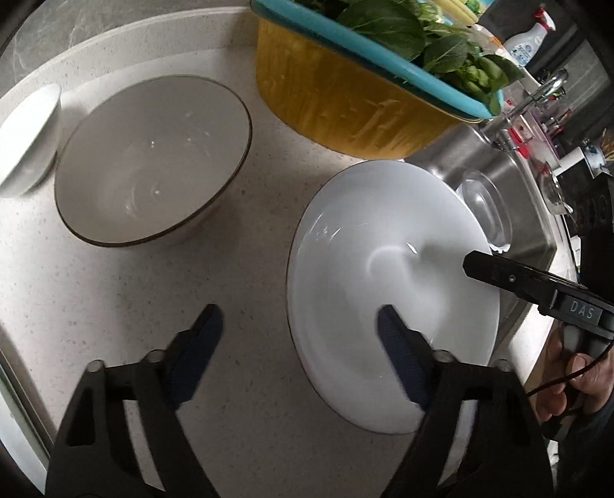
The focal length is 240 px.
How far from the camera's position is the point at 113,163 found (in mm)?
121

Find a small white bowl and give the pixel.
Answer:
(27, 138)

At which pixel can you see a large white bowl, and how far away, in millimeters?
[384,276], 151 millimeters

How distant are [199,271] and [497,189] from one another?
3.022 feet

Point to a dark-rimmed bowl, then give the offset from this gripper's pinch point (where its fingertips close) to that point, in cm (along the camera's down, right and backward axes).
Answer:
(154,161), offset (-9.1, -9.9, 0.0)

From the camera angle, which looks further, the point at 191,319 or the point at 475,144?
the point at 475,144

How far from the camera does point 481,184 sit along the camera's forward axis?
63.7 cm

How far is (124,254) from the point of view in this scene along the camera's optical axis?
110 mm

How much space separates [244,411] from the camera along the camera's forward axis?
104 mm

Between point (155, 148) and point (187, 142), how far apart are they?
23mm

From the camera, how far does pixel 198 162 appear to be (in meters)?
0.14

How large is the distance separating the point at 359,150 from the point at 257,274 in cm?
11.6

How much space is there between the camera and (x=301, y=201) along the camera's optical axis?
15.1cm

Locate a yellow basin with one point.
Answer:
(345, 96)

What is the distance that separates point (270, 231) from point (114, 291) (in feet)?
0.33

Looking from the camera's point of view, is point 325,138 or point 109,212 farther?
point 325,138

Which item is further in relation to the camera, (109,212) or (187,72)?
(187,72)

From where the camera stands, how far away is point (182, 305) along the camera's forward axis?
113mm

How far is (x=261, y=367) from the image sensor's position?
0.374 ft

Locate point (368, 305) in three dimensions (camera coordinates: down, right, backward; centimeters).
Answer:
(3.8, 4.2, -14.1)

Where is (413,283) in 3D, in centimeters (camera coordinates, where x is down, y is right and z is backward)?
(2.7, 8.0, -15.5)
